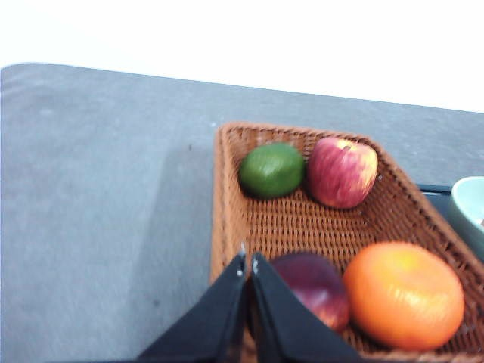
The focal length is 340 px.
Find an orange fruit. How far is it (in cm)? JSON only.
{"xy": [404, 293], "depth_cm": 21.6}
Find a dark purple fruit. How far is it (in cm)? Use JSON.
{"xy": [311, 287], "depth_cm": 20.7}
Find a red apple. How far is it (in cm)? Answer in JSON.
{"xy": [342, 171], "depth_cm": 33.8}
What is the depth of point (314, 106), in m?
0.677
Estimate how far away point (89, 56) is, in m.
0.662
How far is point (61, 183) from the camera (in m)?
0.366
